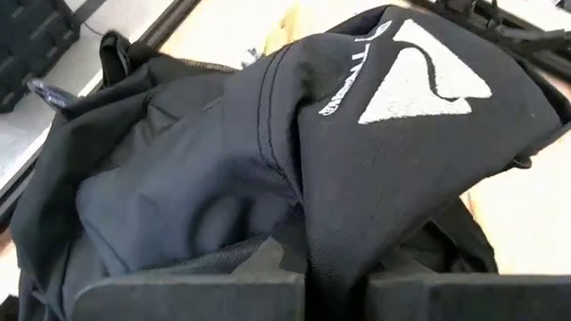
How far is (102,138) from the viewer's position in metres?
0.27

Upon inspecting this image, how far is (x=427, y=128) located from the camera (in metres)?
0.08

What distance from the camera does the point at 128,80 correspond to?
0.31 meters

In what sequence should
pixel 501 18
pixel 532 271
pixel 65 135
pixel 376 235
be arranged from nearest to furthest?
pixel 376 235 < pixel 65 135 < pixel 532 271 < pixel 501 18

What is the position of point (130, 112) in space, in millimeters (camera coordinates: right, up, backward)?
(-162, 52, -295)

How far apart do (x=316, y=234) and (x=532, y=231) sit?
0.48 metres

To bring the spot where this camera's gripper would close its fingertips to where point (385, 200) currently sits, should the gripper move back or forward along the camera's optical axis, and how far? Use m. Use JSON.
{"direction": "back", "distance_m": 0.037}

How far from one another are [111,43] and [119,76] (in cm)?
3.9

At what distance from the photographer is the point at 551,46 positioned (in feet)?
1.65

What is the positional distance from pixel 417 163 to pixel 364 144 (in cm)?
1.5

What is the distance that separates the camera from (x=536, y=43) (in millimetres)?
494

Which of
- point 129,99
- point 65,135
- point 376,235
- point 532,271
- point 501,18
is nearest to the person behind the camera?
point 376,235

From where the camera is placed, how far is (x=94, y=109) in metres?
0.28

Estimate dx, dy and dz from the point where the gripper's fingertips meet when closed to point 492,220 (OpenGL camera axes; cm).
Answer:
(27.5, -6.1, -29.0)

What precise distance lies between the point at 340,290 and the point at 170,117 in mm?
283

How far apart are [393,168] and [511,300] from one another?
0.04 meters

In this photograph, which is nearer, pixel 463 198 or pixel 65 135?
pixel 65 135

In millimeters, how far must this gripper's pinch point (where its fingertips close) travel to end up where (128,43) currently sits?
354

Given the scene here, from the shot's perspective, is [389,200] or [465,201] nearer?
[389,200]

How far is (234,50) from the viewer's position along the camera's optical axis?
0.42 meters

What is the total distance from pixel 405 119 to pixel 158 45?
1.369 feet

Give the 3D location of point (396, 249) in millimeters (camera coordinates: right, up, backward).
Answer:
(25, -20, -67)

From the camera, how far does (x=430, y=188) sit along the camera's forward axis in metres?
0.07

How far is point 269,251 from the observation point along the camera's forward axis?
6.7cm

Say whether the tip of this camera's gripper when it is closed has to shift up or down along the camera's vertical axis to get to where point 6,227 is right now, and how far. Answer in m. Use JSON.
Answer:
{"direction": "down", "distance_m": 0.048}

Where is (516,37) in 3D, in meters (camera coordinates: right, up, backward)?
(0.392, 0.216, -0.492)

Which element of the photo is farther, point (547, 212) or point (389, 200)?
point (547, 212)
